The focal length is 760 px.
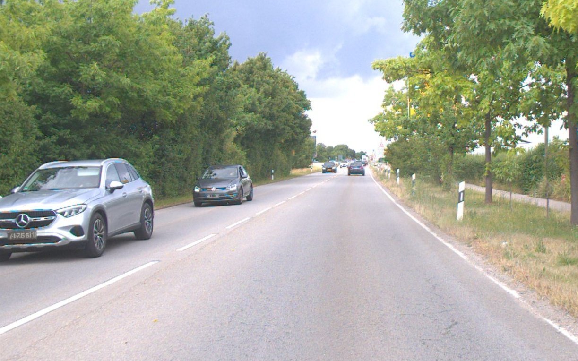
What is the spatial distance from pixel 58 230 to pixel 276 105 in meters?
45.7

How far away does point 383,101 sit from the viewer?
2238 inches

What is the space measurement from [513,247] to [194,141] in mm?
28508

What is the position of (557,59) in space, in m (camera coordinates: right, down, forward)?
(4.71, -2.02, 13.05)

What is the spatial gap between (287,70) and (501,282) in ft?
202

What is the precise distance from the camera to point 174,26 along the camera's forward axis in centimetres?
3593

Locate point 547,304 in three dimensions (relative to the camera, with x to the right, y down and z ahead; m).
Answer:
(2.71, 1.24, 7.87)

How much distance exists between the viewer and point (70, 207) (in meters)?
13.0

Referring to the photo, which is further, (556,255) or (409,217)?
(409,217)

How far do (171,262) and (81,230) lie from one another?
2.51 metres

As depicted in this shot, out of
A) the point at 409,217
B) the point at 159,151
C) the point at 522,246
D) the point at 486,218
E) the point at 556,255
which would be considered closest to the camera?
the point at 556,255

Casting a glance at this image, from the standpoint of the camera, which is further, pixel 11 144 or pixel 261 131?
pixel 261 131

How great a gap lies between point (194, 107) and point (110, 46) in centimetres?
583

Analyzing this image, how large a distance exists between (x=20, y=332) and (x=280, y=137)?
63211 mm

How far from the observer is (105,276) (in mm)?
10277

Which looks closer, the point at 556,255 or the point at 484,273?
the point at 484,273

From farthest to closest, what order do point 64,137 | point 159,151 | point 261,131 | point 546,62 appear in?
point 261,131
point 159,151
point 64,137
point 546,62

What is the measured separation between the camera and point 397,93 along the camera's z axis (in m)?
56.9

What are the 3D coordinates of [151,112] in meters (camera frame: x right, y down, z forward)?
(-6.27, -2.97, 35.58)

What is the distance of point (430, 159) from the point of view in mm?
39850

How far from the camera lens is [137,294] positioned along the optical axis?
28.7 feet

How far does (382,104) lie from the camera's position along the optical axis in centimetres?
5732

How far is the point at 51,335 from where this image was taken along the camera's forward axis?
6.75 metres
